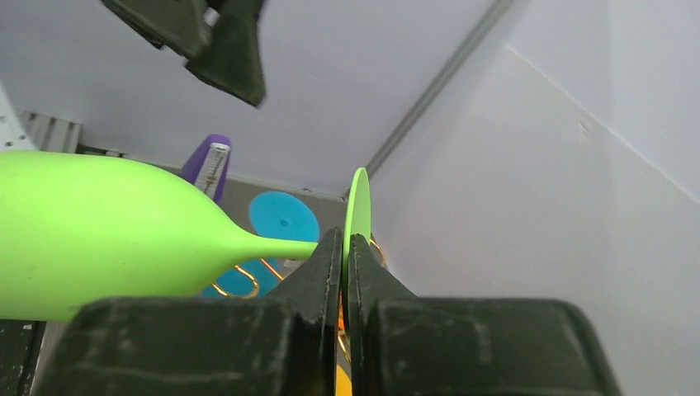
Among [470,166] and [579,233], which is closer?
[579,233]

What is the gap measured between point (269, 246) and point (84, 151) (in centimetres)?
76.6

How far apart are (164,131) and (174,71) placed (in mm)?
155

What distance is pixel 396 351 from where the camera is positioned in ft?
0.10

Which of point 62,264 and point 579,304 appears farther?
point 579,304

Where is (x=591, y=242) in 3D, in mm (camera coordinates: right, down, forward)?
(429, 78, 633)

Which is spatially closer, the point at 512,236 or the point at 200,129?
the point at 512,236

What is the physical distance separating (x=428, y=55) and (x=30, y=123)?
861mm

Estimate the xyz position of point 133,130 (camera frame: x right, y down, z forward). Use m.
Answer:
(-0.487, -0.153, 0.788)

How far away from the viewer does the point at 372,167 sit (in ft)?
3.62

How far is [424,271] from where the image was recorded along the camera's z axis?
0.91m

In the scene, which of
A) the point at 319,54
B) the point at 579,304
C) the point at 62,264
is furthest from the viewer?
the point at 319,54

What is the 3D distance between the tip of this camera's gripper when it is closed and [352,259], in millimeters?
42

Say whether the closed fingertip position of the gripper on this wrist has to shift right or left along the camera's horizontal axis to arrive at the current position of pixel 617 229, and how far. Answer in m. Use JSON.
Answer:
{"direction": "right", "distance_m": 0.458}

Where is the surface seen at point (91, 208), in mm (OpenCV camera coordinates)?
(-103, 4, 140)

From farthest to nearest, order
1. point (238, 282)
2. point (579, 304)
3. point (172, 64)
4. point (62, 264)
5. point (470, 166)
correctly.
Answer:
1. point (470, 166)
2. point (172, 64)
3. point (579, 304)
4. point (238, 282)
5. point (62, 264)

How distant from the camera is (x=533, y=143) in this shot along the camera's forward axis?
2.437ft

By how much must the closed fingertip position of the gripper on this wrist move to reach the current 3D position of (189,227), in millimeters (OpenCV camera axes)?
(-66, -5, 2)

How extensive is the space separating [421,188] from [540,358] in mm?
948

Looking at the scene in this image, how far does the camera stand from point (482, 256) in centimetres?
79.1

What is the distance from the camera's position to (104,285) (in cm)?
13.9

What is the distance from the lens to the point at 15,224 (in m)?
0.13

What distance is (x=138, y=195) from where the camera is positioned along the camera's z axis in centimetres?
14.9

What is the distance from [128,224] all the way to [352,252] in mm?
94

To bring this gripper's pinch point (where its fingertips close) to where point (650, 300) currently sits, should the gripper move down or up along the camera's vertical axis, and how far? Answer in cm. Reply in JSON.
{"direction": "down", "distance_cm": 14.3}

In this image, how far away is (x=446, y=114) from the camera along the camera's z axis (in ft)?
3.08

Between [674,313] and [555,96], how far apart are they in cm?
43.4
